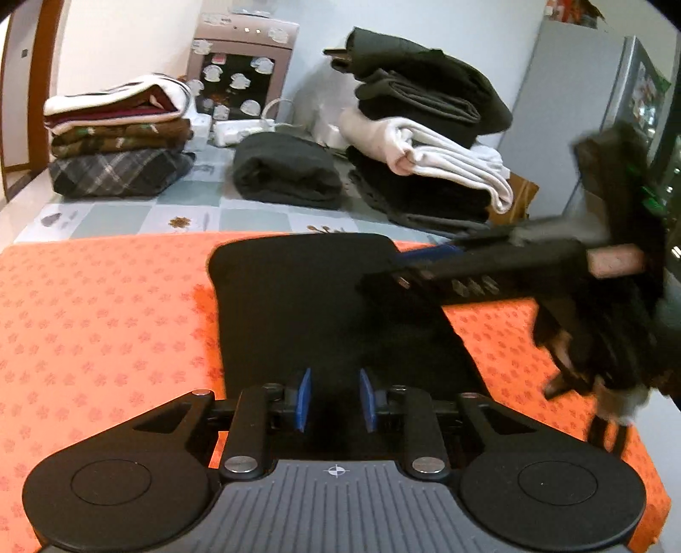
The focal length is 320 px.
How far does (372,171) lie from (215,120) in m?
0.496

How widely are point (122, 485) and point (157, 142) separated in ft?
1.460

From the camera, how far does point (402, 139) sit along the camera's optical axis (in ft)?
1.383

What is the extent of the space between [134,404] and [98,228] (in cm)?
26.2

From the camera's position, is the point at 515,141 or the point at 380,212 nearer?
the point at 380,212

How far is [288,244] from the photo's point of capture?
0.852 feet

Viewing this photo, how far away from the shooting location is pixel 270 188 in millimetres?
450

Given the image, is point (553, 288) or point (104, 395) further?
point (104, 395)

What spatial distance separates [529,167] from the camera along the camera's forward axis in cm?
112.2

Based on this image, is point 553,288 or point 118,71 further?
point 118,71

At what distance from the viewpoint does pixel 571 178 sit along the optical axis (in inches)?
37.21

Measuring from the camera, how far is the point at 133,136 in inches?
12.92

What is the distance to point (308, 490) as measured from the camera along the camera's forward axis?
0.053 meters

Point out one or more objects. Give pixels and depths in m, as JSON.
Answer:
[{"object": "grey cabinet", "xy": [566, 106], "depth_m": 0.881}, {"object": "orange patterned cloth", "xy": [107, 319], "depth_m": 0.218}, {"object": "white garment", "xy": [434, 162], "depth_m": 0.442}]

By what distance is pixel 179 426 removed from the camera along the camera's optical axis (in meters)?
0.071

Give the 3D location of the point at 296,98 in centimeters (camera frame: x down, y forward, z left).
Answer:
(-65.2, 89.7, 13.1)

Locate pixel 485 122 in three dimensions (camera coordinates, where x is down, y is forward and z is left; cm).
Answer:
(-33.1, 49.1, -28.2)

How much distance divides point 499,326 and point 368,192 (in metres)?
0.343
